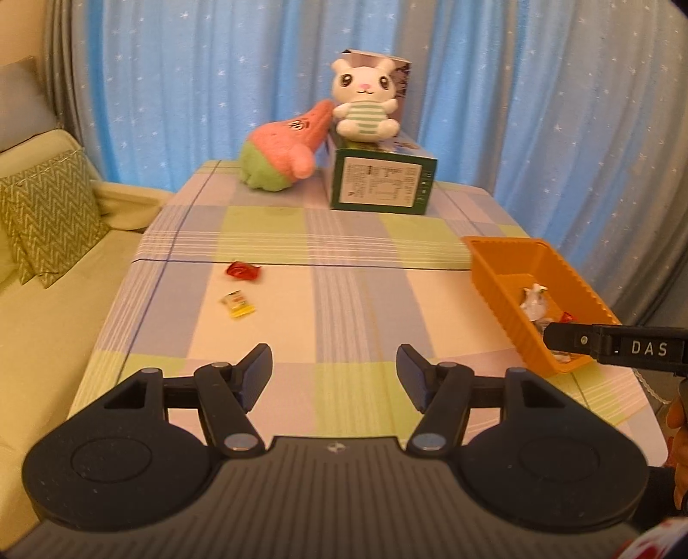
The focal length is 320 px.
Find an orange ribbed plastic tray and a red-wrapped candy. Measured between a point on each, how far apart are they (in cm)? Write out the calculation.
Orange ribbed plastic tray: pixel (505, 266), depth ≈ 51.8 cm
Red-wrapped candy: pixel (240, 270), depth ≈ 43.0 cm
Offset in the image plane ≈ 43.4 cm
Depth offset = 51.8 - 43.0 = 8.8 cm
Distance = √(offset in the image plane² + depth offset²) = √(43.4² + 8.8²) = 44.3 cm
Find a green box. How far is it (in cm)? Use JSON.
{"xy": [390, 175], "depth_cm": 59.4}
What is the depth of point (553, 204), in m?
0.852
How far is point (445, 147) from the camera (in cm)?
90.6
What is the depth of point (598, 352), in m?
0.136
